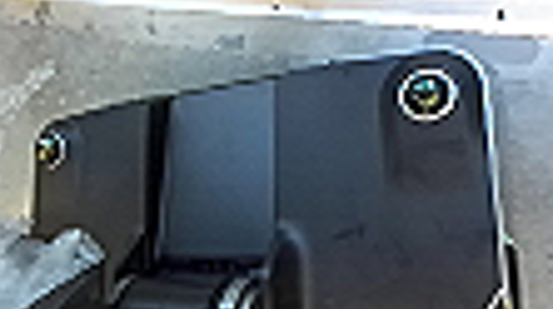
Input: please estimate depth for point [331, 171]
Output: 51.1 centimetres
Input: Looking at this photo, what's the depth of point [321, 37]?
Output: 79.4 centimetres
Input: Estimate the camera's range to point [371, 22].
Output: 76.3 centimetres
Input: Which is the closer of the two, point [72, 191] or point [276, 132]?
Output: point [276, 132]
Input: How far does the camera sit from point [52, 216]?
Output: 70.4 centimetres
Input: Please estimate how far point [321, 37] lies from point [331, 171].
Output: 36.1 centimetres
